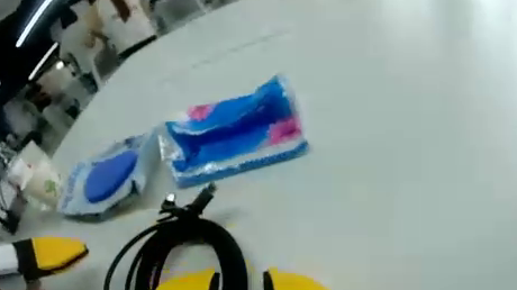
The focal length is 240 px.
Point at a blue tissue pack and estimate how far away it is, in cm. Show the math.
Position in the image: (225, 138)
Edges: (165, 160), (297, 112)
Span in the image = sqrt((297 - 165)**2 + (160 - 112)**2) = 140 px
Real span ~ 13.1 cm
Depth = focal length * real span / span in the image = 240 * 13.1 / 140 = 22.5 cm
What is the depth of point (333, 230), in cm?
13.2
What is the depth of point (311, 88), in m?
0.231
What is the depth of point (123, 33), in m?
1.658
